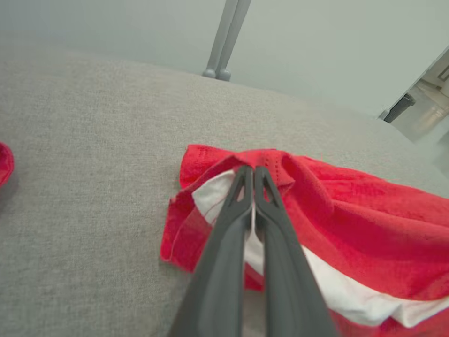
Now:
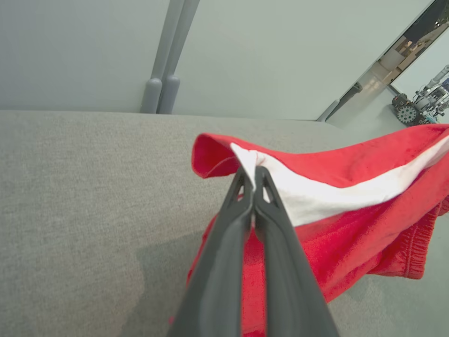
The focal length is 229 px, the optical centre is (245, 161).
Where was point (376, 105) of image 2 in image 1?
[437, 131]
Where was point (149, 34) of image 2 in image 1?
[208, 27]
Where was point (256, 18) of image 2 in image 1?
[302, 17]
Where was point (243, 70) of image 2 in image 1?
[288, 68]
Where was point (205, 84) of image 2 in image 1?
[253, 80]
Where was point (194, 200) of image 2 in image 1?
[233, 122]
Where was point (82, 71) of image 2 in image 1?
[153, 57]
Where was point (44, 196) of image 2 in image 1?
[119, 91]
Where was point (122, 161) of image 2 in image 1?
[178, 87]
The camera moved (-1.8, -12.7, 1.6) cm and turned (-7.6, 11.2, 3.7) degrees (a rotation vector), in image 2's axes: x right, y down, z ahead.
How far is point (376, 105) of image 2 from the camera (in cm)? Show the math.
In image 1: (437, 131)
Lens distortion: too large to triangulate
Depth ≈ 282.1 cm
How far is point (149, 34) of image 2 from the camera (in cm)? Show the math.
In image 1: (208, 27)
Lens distortion: small
Without the rotation = (208, 27) rotated by (7.6, -11.2, -3.7) degrees = (142, -23)
Disparity in y = -23 − 34 = -57 px
Pixels from centre = -23 − 161 = -184 px
Depth = (focal length × move down − pixels from centre × move ahead) ÷ disparity = (229 × (-12.7) − (-184) × 1.6) ÷ (-57) = (-2908.3 − (-294.4)) ÷ (-57) = -2613.9 ÷ (-57) = 45.9 cm
